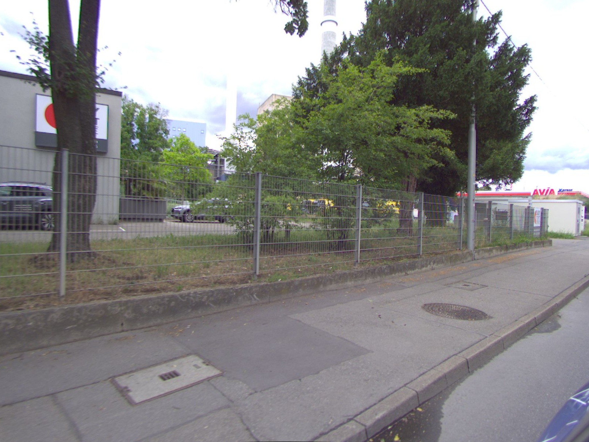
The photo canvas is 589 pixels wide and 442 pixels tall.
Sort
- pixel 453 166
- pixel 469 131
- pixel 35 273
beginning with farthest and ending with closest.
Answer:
pixel 453 166, pixel 469 131, pixel 35 273

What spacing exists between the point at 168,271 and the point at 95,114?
2.50 m

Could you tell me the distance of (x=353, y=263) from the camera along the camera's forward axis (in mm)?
7156

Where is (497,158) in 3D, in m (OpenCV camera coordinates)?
(9.50, -2.82, 17.23)

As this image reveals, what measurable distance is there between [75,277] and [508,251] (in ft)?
43.3

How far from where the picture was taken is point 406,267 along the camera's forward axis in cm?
804

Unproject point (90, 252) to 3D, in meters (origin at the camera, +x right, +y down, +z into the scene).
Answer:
(-2.96, 0.44, 5.24)

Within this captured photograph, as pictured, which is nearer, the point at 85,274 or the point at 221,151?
the point at 85,274

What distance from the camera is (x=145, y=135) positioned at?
57018 mm

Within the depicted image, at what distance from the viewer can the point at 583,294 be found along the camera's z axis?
7.48m

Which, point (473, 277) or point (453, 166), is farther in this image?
point (453, 166)

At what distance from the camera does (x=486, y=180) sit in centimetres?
2097

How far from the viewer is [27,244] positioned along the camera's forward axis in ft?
19.7

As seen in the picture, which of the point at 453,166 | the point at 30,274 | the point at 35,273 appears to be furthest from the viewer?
the point at 453,166

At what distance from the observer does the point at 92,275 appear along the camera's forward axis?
173 inches

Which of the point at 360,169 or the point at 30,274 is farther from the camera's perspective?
the point at 360,169

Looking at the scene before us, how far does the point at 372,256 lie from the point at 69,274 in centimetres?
566

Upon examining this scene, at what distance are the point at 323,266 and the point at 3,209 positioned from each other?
4.68 m

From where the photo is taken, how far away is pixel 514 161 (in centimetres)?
1696

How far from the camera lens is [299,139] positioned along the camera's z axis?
8982mm

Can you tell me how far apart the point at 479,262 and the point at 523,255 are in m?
3.48

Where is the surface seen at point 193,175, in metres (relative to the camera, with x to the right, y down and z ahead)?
(-8.91, -3.90, 31.95)

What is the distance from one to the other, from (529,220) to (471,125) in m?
7.38
